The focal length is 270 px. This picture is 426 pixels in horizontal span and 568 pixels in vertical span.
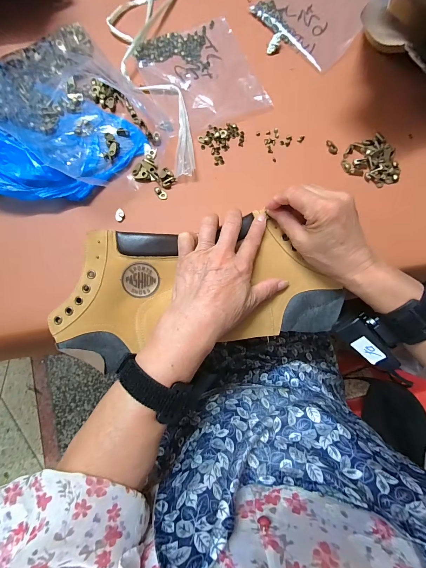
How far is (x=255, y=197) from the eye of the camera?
0.326 metres

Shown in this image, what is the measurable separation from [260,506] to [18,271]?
1.429ft

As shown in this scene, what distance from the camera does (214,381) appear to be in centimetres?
47.3

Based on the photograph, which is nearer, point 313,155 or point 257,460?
point 257,460

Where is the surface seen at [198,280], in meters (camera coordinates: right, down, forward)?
(-0.013, -0.003, 0.249)

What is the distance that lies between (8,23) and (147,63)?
27.8 centimetres

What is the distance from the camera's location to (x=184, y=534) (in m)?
0.188

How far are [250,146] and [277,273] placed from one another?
16.6 cm

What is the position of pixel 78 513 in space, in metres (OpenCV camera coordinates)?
(-0.089, 0.152, 0.176)

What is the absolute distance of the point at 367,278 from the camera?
0.846ft

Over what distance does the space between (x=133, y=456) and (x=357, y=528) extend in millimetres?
165

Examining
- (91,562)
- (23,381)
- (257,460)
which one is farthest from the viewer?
(23,381)

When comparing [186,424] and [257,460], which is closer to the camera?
[257,460]

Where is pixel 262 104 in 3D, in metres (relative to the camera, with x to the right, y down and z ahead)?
(0.064, -0.235, 0.347)

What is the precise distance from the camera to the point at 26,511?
0.615 feet

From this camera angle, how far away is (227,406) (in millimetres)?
301

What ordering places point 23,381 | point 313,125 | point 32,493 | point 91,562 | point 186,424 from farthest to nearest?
point 23,381 → point 313,125 → point 186,424 → point 32,493 → point 91,562

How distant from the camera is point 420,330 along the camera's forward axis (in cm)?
24.5

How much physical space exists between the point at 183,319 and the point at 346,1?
50.6 cm

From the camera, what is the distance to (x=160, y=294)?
0.974 ft

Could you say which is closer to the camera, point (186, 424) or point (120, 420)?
point (120, 420)

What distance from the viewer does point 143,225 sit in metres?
0.312

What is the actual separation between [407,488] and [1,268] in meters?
0.521
